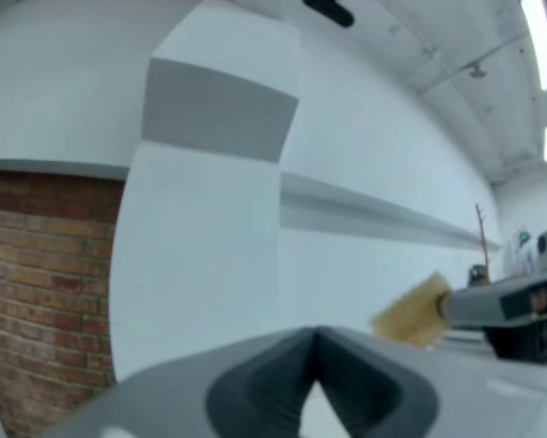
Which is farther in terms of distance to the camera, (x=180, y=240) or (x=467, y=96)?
(x=467, y=96)

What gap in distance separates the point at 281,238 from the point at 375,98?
3.686 ft

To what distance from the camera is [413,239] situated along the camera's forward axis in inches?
41.76

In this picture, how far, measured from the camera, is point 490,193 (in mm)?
2098

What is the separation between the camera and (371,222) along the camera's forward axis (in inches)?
37.09

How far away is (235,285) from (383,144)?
3.326ft

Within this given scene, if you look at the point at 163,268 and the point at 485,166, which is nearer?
the point at 163,268

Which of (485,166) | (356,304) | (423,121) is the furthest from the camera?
(485,166)

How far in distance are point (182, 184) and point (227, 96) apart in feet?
0.838

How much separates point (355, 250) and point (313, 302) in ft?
1.077

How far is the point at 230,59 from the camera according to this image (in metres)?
0.448

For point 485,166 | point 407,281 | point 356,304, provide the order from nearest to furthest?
point 356,304 < point 407,281 < point 485,166

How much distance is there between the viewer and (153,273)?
0.417 m

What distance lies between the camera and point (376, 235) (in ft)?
3.065

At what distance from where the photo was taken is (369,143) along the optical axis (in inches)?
34.10

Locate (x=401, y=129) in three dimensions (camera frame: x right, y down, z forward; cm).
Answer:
(84.6, -63.8, 107.8)

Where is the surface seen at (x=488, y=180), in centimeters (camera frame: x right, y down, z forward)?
(407.1, -84.3, 228.3)

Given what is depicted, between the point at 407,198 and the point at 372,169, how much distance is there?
0.294 m

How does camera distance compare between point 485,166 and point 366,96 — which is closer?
point 366,96

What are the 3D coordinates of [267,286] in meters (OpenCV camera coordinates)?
(-0.020, 0.178, 0.495)

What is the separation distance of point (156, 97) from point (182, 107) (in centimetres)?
7.5

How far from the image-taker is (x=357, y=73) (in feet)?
3.498

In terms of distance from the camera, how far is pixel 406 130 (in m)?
1.111
